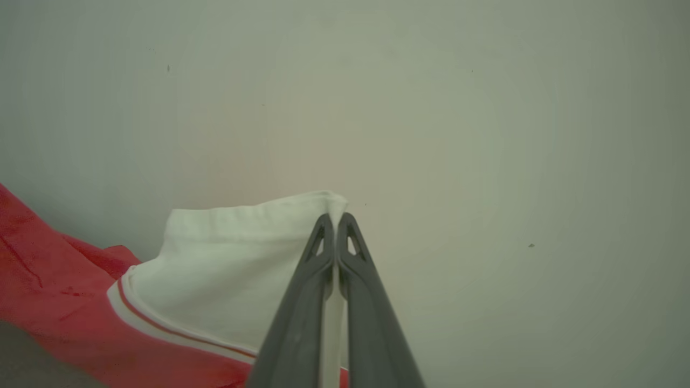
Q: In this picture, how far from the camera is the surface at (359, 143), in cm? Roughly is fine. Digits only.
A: 36
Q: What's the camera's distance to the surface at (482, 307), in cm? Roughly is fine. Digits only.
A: 38
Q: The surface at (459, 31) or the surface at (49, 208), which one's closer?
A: surface at (459, 31)
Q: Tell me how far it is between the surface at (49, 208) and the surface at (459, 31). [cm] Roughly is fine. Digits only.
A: 75
